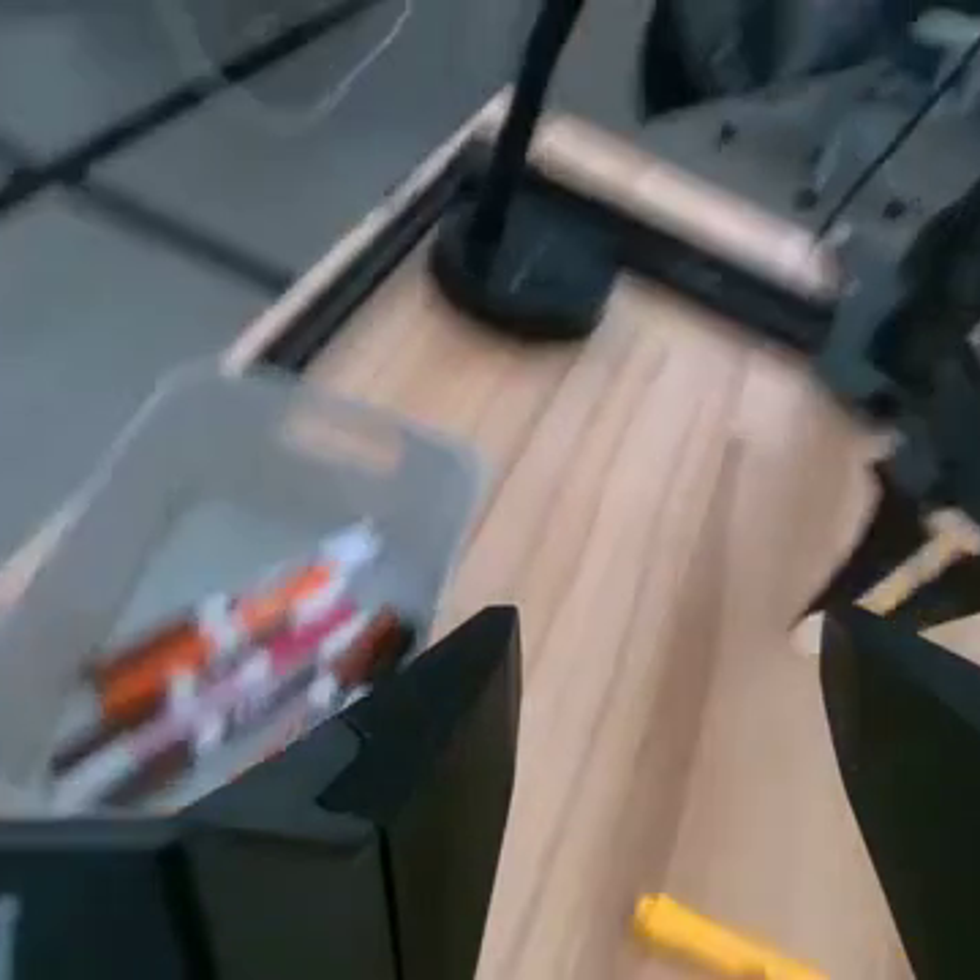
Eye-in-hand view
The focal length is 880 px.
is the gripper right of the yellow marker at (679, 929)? No
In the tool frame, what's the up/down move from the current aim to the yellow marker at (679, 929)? Down 23.0 cm
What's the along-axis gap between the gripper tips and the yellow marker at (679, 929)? 17.8 cm
